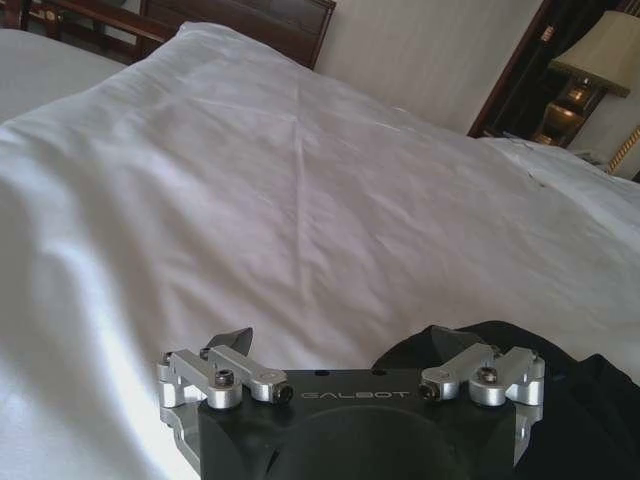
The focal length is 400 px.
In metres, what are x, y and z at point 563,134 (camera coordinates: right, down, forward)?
(1.389, -0.639, 2.245)

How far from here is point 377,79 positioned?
3.26 m

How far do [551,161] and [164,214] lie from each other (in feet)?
4.54

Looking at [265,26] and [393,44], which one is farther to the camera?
[393,44]

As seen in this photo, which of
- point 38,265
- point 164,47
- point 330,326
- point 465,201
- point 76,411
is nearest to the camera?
point 76,411

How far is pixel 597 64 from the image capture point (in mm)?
1996

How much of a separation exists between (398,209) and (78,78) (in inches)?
37.49

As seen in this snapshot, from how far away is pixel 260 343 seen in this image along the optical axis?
23.7 cm

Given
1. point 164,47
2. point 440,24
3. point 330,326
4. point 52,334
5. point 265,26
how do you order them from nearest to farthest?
1. point 52,334
2. point 330,326
3. point 164,47
4. point 265,26
5. point 440,24

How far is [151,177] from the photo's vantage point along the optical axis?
359mm

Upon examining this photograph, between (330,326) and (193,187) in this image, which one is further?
(193,187)

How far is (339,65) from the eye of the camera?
3173 mm

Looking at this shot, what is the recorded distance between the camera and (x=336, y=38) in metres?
3.07

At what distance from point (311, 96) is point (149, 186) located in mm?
649

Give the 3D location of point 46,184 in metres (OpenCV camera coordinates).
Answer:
(-0.206, -0.046, 0.293)

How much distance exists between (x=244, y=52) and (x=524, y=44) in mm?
2912

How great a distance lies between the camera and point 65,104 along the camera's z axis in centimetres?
43.1

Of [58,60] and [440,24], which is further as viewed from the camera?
[440,24]

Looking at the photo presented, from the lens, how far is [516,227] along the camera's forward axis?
65.9 cm

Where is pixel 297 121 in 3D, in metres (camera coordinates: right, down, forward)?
(-0.041, -0.212, 0.672)

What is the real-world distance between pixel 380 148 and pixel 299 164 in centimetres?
29.6

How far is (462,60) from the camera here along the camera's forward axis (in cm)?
323.7

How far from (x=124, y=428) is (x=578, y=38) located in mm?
3789
